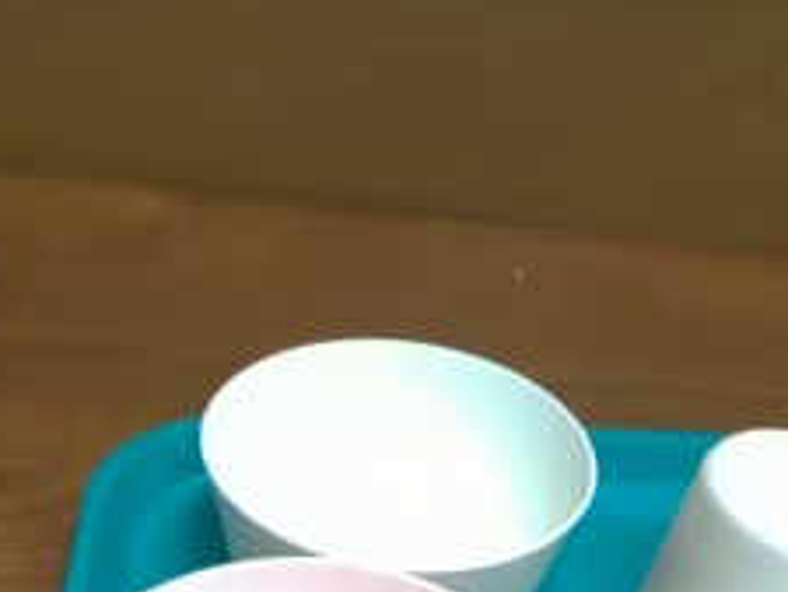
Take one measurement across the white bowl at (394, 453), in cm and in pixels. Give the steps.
Actual span ≈ 11.8 cm
Opposite edges: (203, 421), (582, 508)
Span in pixels = √((582 − 203)² + (508 − 421)²) = 389 px
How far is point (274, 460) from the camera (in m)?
0.36
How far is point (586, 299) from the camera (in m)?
0.56
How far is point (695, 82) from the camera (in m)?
0.59
